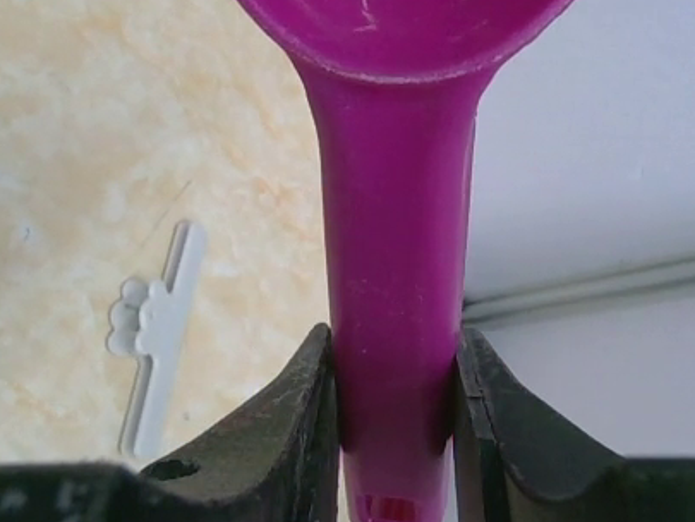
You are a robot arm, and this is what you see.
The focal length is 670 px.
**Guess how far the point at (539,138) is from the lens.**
0.630 m

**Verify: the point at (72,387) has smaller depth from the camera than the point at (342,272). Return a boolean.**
false

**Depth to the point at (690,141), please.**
0.571 m

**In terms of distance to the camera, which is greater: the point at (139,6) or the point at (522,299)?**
the point at (522,299)

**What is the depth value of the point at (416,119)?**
0.094 m

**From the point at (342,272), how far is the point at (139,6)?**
0.412 m

